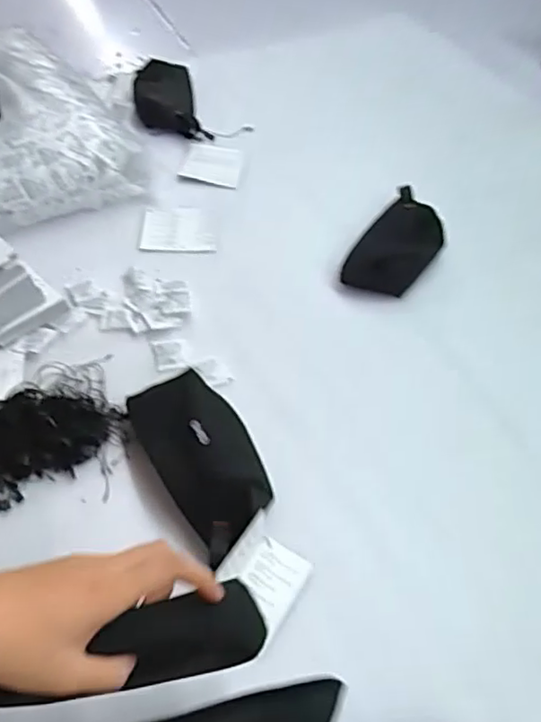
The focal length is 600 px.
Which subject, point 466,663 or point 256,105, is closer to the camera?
point 466,663

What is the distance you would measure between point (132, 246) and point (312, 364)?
31.2 cm

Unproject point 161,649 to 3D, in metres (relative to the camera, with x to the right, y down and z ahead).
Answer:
(-0.068, 0.181, 0.375)

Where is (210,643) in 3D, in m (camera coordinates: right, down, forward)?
(-0.039, 0.184, 0.388)

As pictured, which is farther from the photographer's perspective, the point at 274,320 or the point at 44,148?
the point at 44,148

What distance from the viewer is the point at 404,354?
2.365 feet

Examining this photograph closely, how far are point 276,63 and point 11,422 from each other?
39.45 inches

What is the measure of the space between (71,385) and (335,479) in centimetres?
29.9

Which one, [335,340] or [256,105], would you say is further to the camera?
[256,105]

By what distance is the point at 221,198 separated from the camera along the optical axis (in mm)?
910

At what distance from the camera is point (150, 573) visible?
360mm

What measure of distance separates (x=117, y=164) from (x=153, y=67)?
0.350m

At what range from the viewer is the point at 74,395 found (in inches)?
24.94

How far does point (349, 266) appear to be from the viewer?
2.576ft

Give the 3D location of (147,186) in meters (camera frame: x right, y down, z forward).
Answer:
(-0.179, -0.254, 0.880)

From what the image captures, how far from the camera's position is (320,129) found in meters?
1.455

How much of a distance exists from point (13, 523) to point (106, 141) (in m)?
0.550

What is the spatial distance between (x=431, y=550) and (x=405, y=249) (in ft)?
1.300

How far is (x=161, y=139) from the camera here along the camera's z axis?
1.003 metres

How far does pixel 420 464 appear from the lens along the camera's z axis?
0.662m

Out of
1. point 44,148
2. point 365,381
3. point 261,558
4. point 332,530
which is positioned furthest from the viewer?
point 44,148

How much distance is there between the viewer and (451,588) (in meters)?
0.613

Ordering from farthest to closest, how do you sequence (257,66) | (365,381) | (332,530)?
1. (257,66)
2. (365,381)
3. (332,530)
